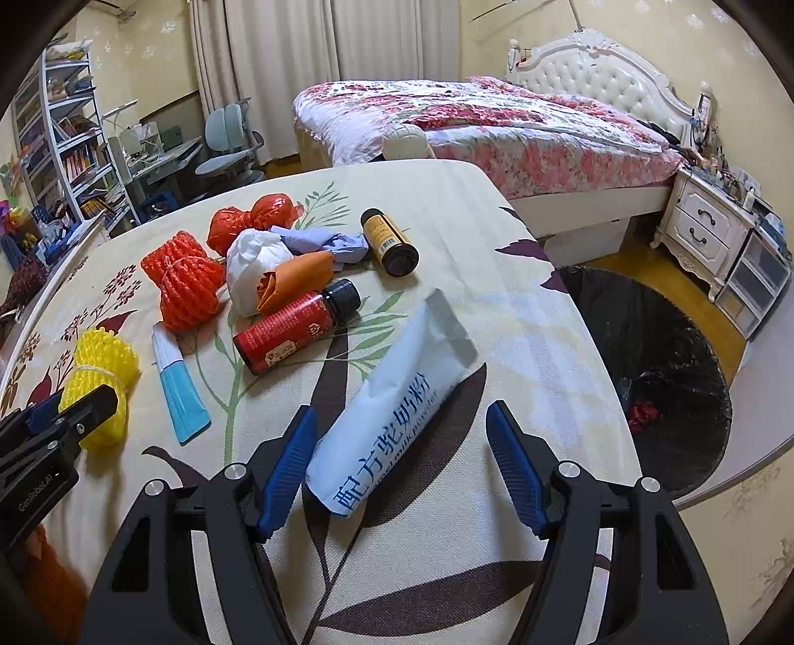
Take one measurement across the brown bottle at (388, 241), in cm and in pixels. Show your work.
True size ≈ 2.2 cm
Edge pixels: (374, 253), (401, 231)
Size in pixels = √((401 − 374)² + (253 − 231)²) = 35 px
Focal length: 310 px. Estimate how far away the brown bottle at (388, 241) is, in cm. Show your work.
Distance = focal length × true size / size in pixels = 310 × 2.2 / 35 = 19.5 cm
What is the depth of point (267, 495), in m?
0.067
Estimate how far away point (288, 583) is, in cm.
8.3
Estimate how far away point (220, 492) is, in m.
0.062
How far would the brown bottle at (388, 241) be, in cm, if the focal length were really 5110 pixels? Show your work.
Distance = focal length × true size / size in pixels = 5110 × 2.2 / 35 = 321.2 cm
